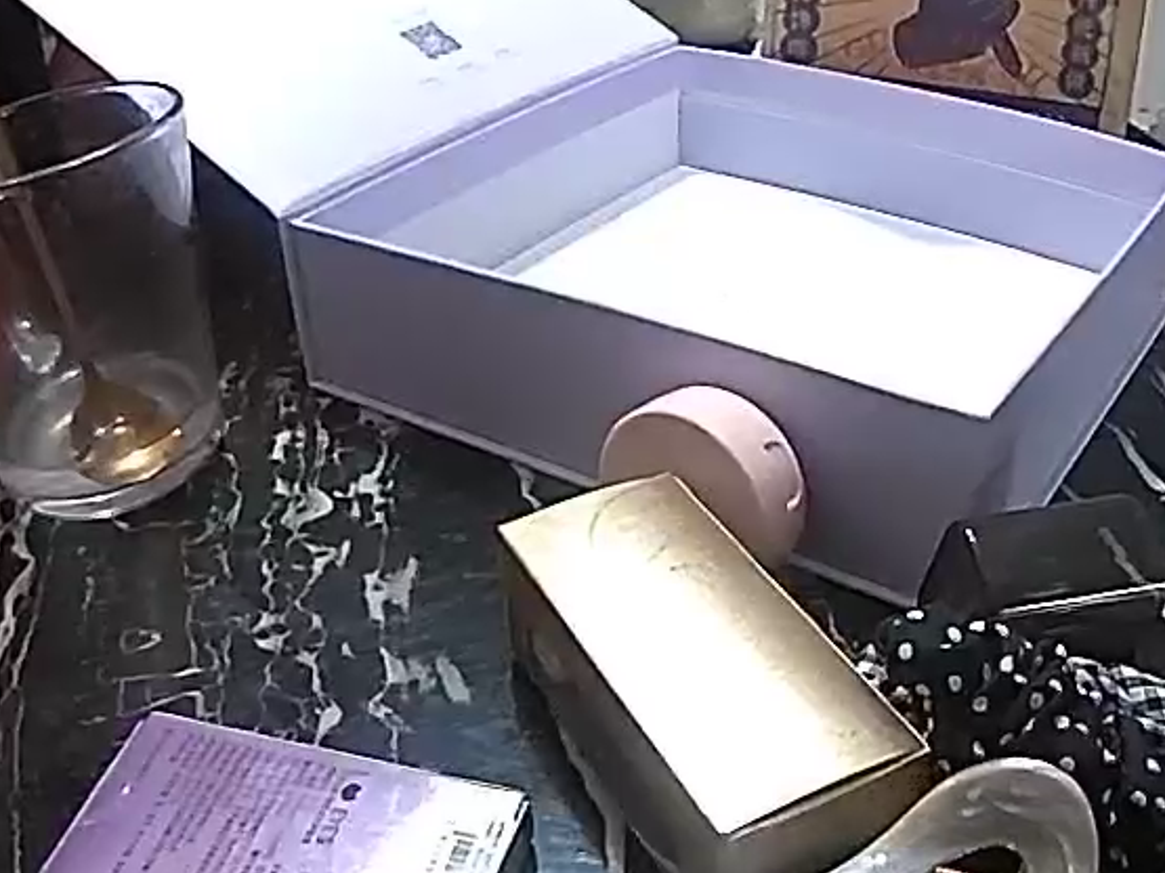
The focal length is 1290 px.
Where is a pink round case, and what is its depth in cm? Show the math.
Pixel: (706, 460)
Edges: (624, 414), (807, 508)
Size in the image = √((807 - 624)² + (508 - 414)²) = 206 px
Physical size ≈ 4.8 cm
Depth = focal length · physical size / size in the image = 1290 · 4.8 / 206 = 30.1 cm
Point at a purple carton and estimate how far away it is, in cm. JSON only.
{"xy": [297, 869], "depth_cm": 23.7}
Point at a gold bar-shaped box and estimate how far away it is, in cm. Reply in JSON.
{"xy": [706, 672], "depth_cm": 24.3}
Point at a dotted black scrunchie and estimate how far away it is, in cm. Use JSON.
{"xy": [1065, 722], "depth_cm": 22.4}
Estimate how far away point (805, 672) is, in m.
0.242
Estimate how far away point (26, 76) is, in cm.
44.5
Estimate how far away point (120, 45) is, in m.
0.379
